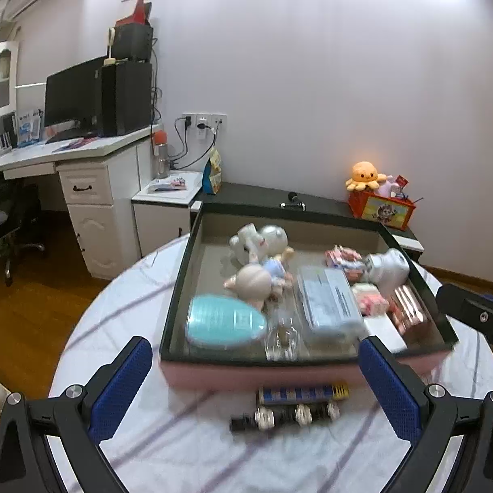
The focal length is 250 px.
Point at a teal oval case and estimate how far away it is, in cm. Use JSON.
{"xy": [219, 322], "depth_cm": 20.6}
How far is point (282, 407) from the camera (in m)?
0.173
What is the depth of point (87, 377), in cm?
17.5
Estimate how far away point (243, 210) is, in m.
0.341
